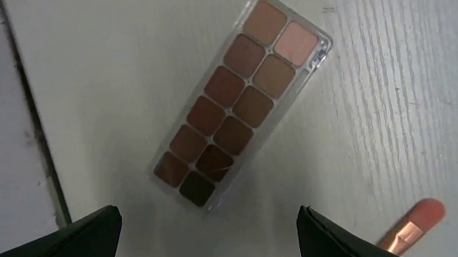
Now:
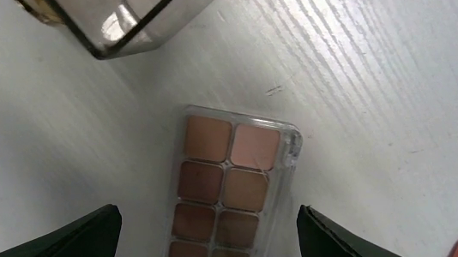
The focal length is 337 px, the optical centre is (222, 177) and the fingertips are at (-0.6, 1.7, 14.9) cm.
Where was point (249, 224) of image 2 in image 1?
[264, 106]
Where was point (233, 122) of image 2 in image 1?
[289, 18]
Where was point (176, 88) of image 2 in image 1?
out of view
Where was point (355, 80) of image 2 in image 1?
[389, 26]
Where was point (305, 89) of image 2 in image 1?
[350, 17]
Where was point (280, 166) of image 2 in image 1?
[306, 66]
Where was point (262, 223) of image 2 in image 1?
[275, 109]
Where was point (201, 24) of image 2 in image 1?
out of view
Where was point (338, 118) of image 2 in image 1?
[365, 51]
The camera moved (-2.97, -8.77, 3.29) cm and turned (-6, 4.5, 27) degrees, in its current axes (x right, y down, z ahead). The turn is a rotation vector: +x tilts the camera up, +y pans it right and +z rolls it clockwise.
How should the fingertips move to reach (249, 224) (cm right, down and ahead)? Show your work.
Match in image 1: (264, 106)
Lens distortion: small
With the camera's turn undone = (264, 106) rotated by (6, -4.5, -27) degrees = (193, 64)
Parallax in y = 64 - 224 = -160 px
Pixels from centre = 64 - 177 = -113 px
Depth = (focal length · move down - pixels from centre · move ahead) / parallax = (337 · (-8.77) - (-113) · 3.29) / (-160) = (-2955.49 - (-371.77)) / (-160) = -2583.72 / (-160) = 16.1 cm
Right of the camera = (x - centre x) · depth / focal length = (249 - 222) · 16.1 / 337 = 1.3 cm
Down from the camera = (y - centre y) · depth / focal length = (224 - 177) · 16.1 / 337 = 2.2 cm
From the fingertips = (right, down, depth) - fingertips = (1.3, 2.2, 16.1) - (-0.6, 1.7, 14.9) = (1.9, 0.5, 1.2) cm
Between the fingers? maybe
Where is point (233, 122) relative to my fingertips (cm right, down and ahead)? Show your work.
Match in image 1: (289, 18)
Lens distortion: small
With the camera's turn undone = (289, 18) rotated by (6, -4.5, -27) degrees = (174, -34)
Parallax in y = -34 - 122 = -156 px
Pixels from centre = -34 - 177 = -211 px
Depth = (focal length · move down - pixels from centre · move ahead) / parallax = (337 · (-8.77) - (-211) · 3.29) / (-156) = (-2955.49 - (-694.19)) / (-156) = -2261.3 / (-156) = 14.5 cm
Right of the camera = (x - centre x) · depth / focal length = (233 - 222) · 14.5 / 337 = 0.5 cm
Down from the camera = (y - centre y) · depth / focal length = (122 - 177) · 14.5 / 337 = -2.4 cm
From the fingertips = (right, down, depth) - fingertips = (0.5, -2.4, 14.5) - (-0.6, 1.7, 14.9) = (1.1, -4.1, -0.4) cm
Between the fingers? no
